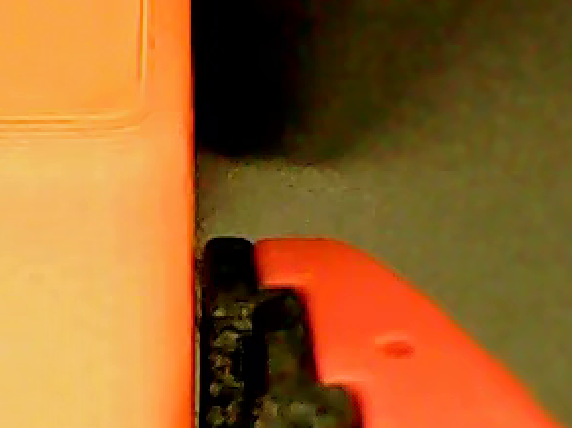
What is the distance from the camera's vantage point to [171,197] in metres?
0.066

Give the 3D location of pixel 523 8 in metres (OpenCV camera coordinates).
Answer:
(0.017, -0.015, 0.093)

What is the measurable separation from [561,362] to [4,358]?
5.3cm

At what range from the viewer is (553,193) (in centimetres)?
10.0

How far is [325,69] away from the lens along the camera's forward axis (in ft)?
0.309

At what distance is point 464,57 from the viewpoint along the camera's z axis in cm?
9.5

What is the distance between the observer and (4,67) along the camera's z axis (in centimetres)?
6.7

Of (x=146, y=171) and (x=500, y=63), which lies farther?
(x=500, y=63)

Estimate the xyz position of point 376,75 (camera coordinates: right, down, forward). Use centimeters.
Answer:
(0.7, -1.0, 9.5)

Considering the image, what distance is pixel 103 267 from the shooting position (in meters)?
0.066

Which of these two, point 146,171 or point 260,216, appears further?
point 260,216

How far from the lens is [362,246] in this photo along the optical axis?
0.100m

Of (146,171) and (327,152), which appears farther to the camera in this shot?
(327,152)

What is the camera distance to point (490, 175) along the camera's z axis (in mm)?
99

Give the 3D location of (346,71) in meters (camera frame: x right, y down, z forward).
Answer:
(0.004, -0.010, 0.094)

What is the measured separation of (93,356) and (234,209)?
0.103ft

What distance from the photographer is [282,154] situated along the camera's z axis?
9.7cm
